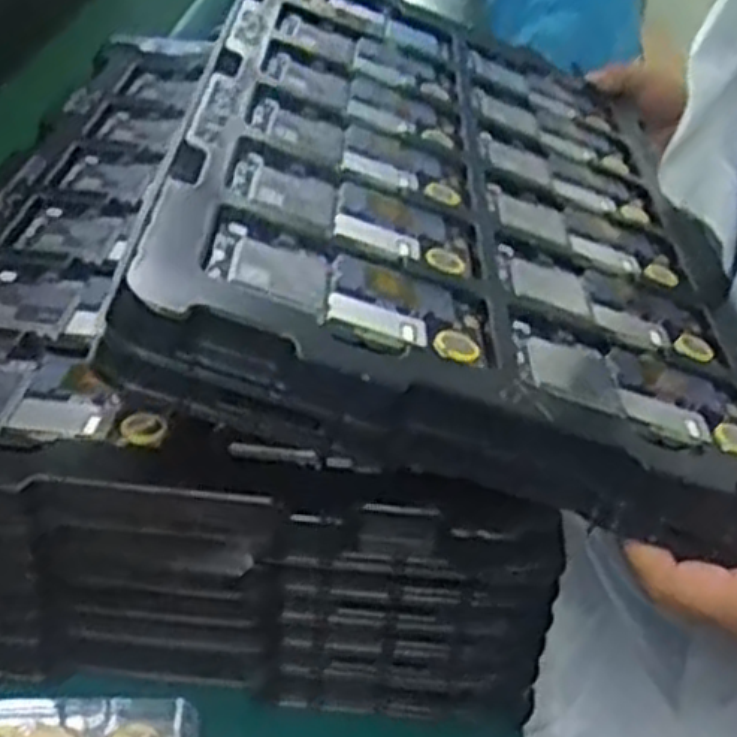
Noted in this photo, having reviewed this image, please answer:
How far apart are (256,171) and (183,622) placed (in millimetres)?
222

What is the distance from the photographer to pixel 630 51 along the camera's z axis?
146.7 centimetres

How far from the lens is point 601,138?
2.582 feet

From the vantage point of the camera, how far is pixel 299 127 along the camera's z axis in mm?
606

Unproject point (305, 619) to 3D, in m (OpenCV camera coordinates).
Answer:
(-0.027, 0.108, 0.467)

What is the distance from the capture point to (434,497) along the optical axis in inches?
17.45

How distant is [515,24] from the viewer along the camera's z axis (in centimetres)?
149.6

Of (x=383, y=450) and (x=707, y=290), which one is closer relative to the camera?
(x=383, y=450)

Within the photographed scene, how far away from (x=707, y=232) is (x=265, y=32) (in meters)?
0.305

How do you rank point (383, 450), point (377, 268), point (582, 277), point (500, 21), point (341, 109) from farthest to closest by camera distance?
point (500, 21), point (341, 109), point (582, 277), point (377, 268), point (383, 450)

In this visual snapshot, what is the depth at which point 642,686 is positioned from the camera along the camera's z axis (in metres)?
0.673

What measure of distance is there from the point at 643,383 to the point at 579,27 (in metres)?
1.046

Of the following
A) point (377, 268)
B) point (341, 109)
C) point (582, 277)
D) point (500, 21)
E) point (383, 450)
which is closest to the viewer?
point (383, 450)

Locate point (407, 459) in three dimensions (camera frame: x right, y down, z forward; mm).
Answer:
(16, 37, 439)

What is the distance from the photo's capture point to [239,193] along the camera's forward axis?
0.528 m

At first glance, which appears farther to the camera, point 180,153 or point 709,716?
point 709,716

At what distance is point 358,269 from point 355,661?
175 mm

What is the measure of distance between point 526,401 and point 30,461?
210 millimetres

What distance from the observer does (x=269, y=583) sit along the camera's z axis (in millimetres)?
463

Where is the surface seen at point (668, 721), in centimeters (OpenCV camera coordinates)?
(18.5, 21.8, 66.2)

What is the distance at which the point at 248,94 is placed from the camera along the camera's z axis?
61.2cm

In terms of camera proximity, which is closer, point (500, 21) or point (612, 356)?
point (612, 356)

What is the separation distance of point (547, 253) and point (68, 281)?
0.258m
